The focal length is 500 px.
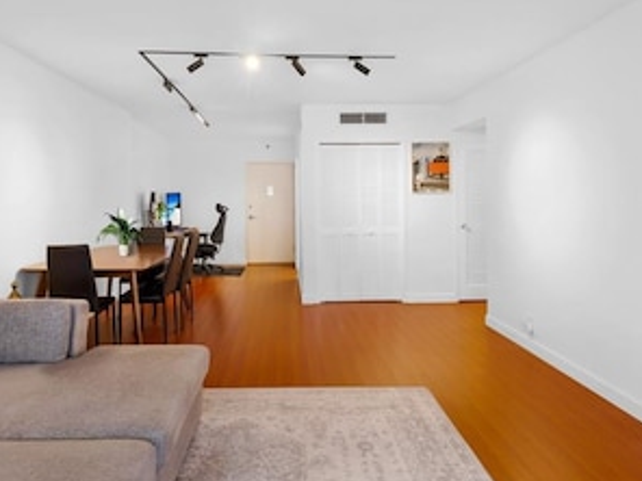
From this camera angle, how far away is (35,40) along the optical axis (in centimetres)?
360

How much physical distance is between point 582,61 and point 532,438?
257cm

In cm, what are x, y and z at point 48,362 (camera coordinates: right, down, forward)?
(-141, 61, 260)

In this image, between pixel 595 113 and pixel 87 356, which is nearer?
pixel 87 356

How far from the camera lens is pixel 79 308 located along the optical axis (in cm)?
271

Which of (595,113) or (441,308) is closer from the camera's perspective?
(595,113)

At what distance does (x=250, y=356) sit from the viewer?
14.4 ft

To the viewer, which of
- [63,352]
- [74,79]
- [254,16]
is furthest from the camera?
[74,79]

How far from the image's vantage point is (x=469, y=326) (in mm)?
5385

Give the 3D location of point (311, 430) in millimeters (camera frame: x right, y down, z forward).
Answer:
(-64, 1068, 2995)

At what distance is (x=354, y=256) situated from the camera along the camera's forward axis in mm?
6598

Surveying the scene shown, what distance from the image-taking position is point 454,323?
5478 millimetres

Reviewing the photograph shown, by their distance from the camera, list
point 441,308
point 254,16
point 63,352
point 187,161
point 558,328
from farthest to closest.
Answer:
1. point 187,161
2. point 441,308
3. point 558,328
4. point 254,16
5. point 63,352

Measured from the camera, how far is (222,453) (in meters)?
2.71

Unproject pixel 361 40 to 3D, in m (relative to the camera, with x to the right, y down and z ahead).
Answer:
(0.30, -1.55, 3.68)

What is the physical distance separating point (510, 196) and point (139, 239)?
408 cm

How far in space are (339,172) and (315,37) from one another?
113 inches

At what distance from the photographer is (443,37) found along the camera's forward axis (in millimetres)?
3657

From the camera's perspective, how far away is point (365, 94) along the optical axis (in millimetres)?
5606

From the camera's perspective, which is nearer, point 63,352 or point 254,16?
point 63,352

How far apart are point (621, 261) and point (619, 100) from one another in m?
1.03

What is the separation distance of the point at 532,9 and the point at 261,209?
24.4 ft

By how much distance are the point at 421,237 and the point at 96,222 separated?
3955mm
